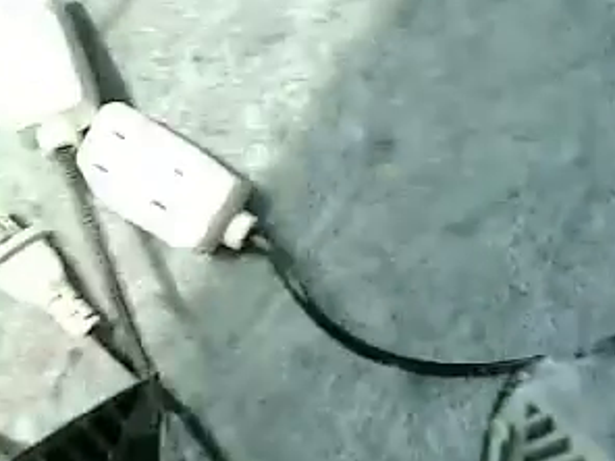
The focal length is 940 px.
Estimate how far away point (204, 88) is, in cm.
29.3
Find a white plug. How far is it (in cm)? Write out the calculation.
Pixel: (154, 177)
Endpoints: (88, 136), (246, 236)
Size in pixels = sqrt((246 - 88)**2 + (236 - 136)**2) = 187 px
Real size ~ 5.7 cm
Distance = focal length * real size / size in pixels = 940 * 5.7 / 187 = 28.7 cm
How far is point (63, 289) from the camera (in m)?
0.303
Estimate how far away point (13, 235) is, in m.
0.308
